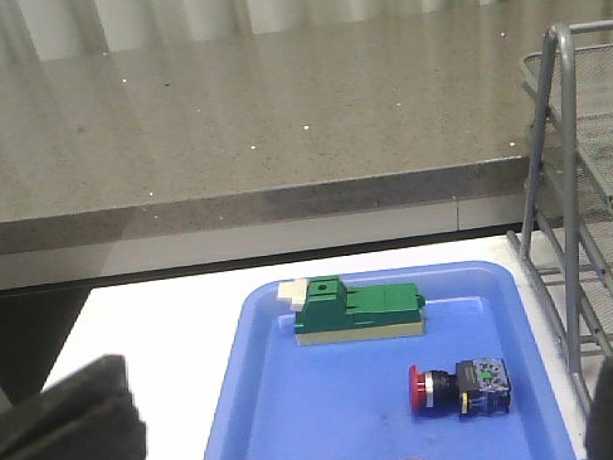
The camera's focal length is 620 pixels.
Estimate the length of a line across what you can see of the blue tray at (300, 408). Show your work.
True size ≈ 25.5 cm
Opposite edges: (213, 428), (564, 428)
Size in the image = 564 - 213 = 351 px
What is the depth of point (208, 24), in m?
1.130
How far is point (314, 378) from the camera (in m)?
0.536
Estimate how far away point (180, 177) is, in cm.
68.2
